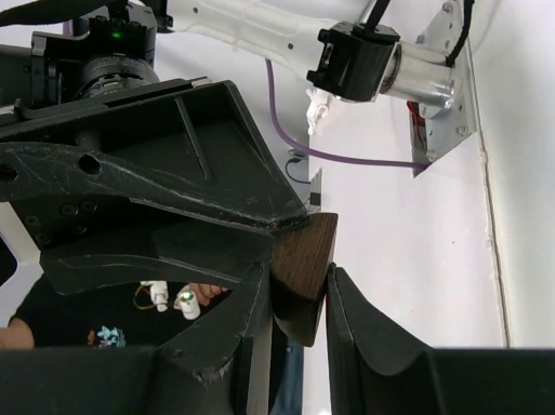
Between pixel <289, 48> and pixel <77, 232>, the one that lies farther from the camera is pixel <289, 48>.
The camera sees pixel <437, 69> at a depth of 48.6 centimeters.
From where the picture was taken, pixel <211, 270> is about 17.4 centimeters away.
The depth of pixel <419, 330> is 49.6 centimeters.
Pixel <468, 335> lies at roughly 41.1 centimeters from the camera.
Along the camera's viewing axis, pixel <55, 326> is 99.0 centimeters out.
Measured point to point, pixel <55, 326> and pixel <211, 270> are 97.6 centimeters apart.
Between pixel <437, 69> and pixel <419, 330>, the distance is 30.9 centimeters.
